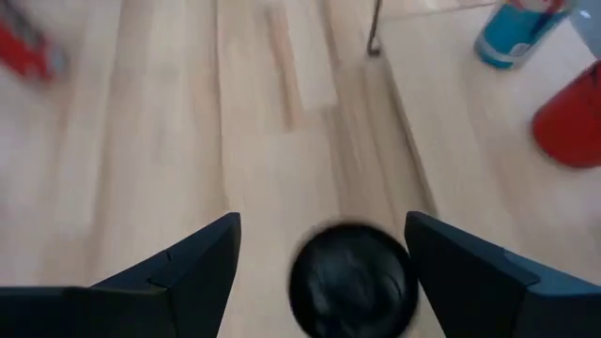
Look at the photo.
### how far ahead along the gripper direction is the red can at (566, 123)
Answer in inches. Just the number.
5.0

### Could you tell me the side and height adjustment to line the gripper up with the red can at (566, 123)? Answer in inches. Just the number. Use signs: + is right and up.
[7.5, 0.4]

